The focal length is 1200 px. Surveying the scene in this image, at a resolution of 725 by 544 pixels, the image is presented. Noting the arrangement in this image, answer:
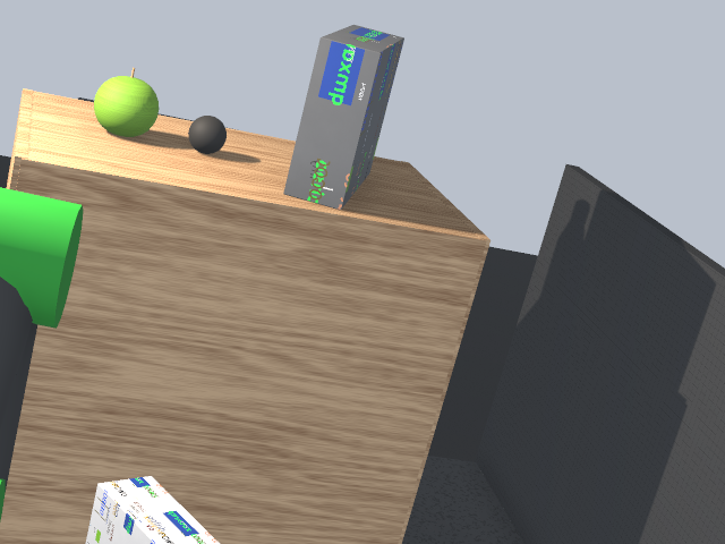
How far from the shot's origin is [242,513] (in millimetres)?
1234

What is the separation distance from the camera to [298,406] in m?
1.207

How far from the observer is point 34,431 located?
3.767ft

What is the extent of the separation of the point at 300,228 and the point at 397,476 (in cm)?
29.9

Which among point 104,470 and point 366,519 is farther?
point 366,519

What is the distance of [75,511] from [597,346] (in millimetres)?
699

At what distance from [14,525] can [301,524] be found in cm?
29.2

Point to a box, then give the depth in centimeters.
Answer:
[342, 115], 113.9 centimeters

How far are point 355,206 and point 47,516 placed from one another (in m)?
0.434

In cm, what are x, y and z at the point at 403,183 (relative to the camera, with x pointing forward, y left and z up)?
(135.3, -4.6, 10.0)

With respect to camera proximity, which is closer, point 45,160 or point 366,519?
point 45,160

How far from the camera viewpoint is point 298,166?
1.158 meters

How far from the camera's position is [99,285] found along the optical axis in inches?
43.83

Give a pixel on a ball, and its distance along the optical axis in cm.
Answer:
[207, 134], 122.5 cm

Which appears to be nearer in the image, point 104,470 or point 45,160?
point 45,160

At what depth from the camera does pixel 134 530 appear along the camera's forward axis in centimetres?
106.1

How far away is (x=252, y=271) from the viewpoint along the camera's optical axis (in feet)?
3.756

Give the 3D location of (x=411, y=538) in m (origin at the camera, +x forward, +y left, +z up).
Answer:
(1.576, -0.065, -0.350)

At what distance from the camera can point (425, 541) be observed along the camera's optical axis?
5.181 feet
